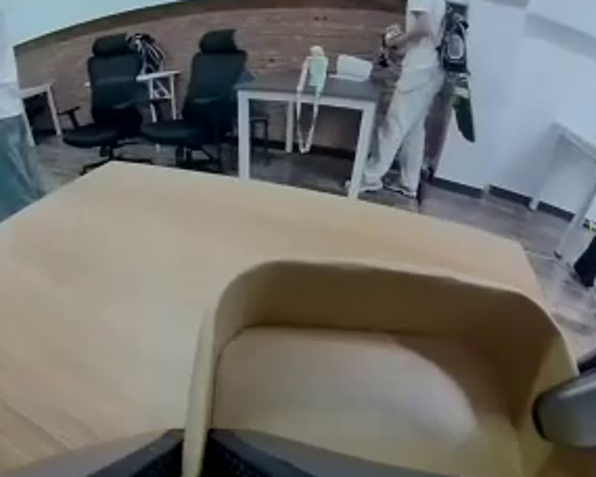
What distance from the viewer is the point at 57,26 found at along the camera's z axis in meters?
2.471

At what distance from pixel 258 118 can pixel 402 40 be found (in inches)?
44.88

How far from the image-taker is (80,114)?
3.058m

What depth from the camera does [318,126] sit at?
2.779m

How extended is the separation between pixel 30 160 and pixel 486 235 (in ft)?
5.547

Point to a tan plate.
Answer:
(377, 390)

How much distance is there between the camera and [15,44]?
2631 mm

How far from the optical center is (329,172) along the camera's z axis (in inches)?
103.44

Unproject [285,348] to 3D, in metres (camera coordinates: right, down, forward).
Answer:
(-0.004, 0.049, 0.138)

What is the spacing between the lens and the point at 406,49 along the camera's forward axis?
80.42 inches

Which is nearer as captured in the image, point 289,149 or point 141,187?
point 141,187

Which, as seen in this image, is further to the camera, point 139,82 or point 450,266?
point 139,82

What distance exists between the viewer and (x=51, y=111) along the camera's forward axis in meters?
3.083

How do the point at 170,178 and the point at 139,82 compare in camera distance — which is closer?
the point at 170,178

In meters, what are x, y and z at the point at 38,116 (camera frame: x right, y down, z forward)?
(-3.282, -1.776, 3.157)

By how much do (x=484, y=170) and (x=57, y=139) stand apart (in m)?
4.608

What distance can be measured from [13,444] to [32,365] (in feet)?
0.248

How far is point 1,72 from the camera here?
794 millimetres
